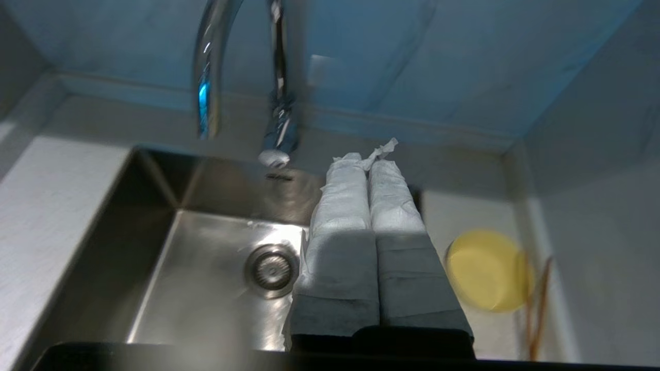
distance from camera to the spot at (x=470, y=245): 52.4 cm
